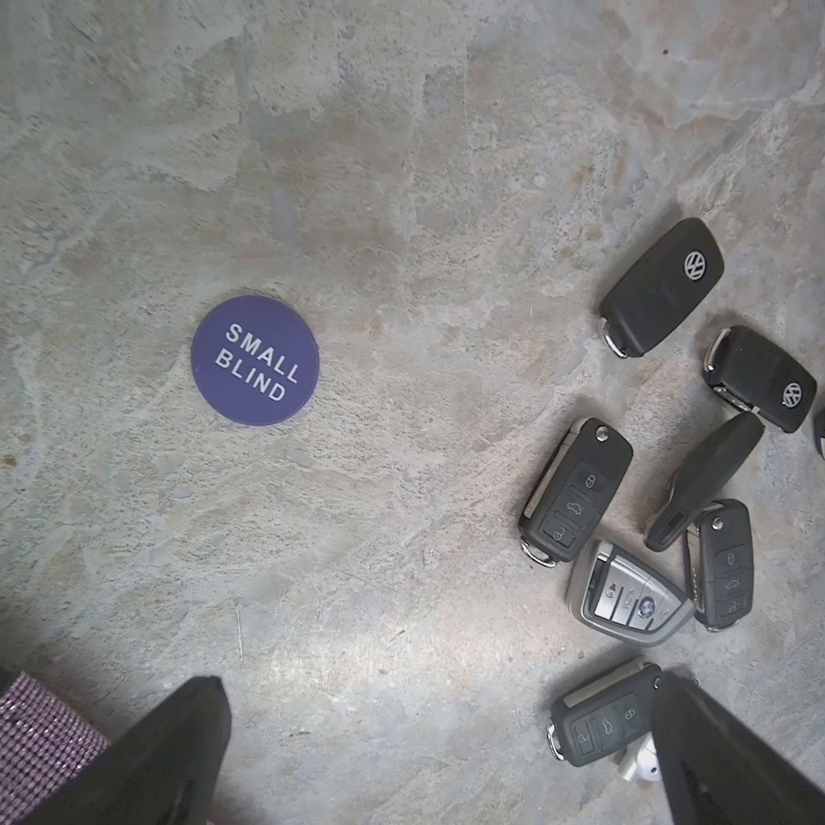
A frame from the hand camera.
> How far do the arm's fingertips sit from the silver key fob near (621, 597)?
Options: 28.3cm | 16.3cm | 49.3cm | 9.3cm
16.3cm
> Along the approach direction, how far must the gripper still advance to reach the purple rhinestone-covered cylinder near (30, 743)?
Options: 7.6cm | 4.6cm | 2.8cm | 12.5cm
2.8cm
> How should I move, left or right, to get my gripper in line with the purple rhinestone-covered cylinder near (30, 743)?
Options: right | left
left
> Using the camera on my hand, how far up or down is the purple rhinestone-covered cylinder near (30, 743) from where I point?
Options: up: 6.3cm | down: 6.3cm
down: 6.3cm
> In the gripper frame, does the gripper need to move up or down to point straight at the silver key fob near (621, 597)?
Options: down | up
down
